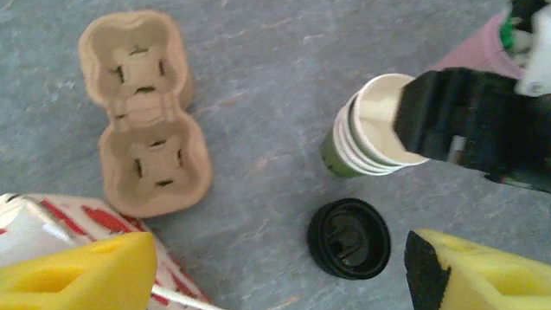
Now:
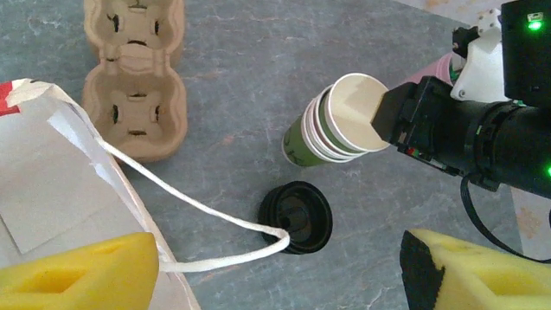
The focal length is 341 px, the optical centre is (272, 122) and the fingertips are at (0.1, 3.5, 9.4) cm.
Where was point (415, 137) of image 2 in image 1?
[475, 155]
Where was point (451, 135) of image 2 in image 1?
[525, 147]
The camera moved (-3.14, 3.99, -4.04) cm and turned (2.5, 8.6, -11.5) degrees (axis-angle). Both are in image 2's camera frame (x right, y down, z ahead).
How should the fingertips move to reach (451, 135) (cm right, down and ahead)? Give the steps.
Same point in image 1: (525, 147)
Lens distortion: small
Without the rotation = (525, 147) rotated by (-2.5, -8.6, 11.5) degrees = (444, 200)
Disparity in y = 200 − 135 = 65 px
Pixels from centre = 200 − 122 = 78 px
Depth = (focal length × move down − pixels from centre × move ahead) ÷ disparity = (341 × 3.99 − 78 × (-4.04)) ÷ 65 = (1360.59 − (-315.12)) ÷ 65 = 1675.71 ÷ 65 = 25.8 cm
Right of the camera ≈ 13.7 cm
Down from the camera ≈ 1.0 cm
Offset = (right, down, depth) − fingertips = (13.7, 1.0, 25.8) − (0.1, 3.5, 9.4) = (13.6, -2.5, 16.4) cm
Would the fingertips close on that exact spot? no
